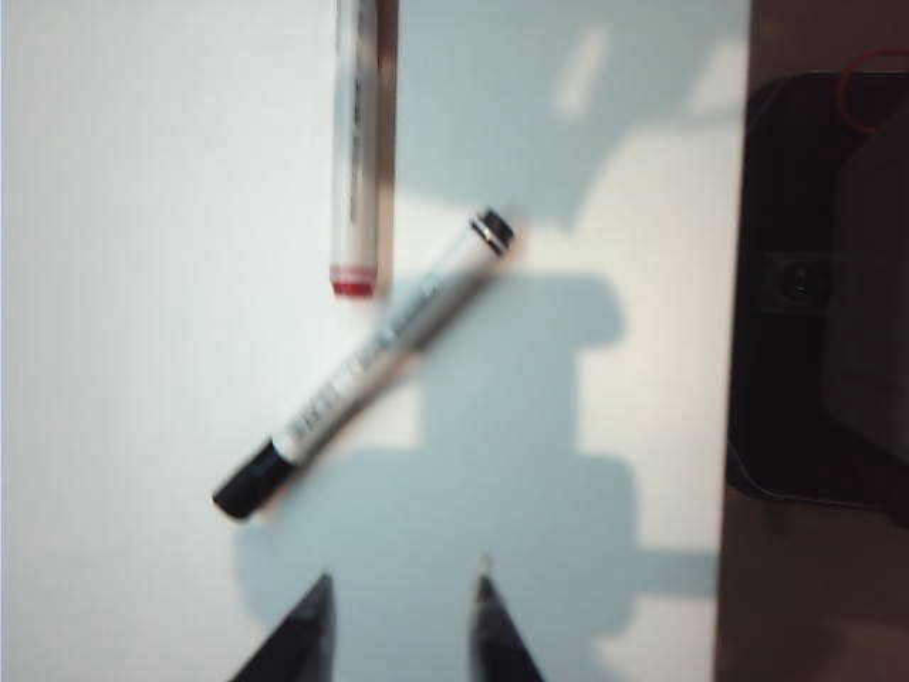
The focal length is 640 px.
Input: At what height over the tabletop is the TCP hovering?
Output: 13.6 cm.
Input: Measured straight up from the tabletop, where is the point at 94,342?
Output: 0.0 cm.
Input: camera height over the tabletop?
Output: 22.7 cm.
